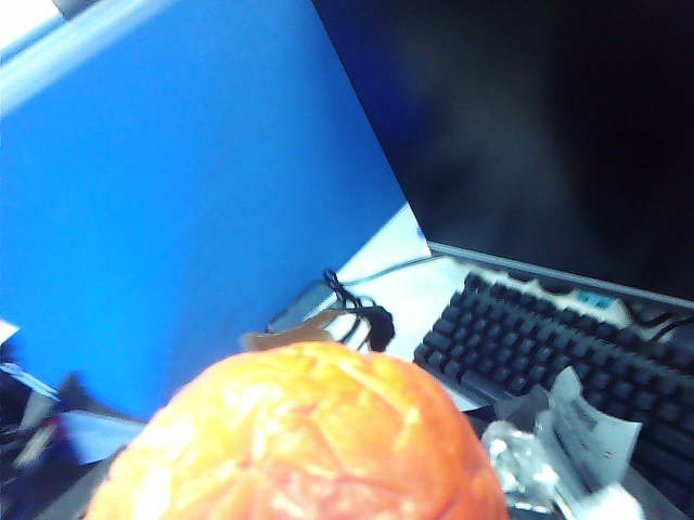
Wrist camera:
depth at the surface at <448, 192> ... 44 cm
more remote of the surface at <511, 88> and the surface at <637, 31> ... The surface at <511, 88>
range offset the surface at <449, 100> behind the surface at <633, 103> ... 8 cm
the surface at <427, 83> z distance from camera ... 36 cm
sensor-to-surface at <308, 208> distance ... 71 cm
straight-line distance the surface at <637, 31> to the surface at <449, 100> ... 13 cm
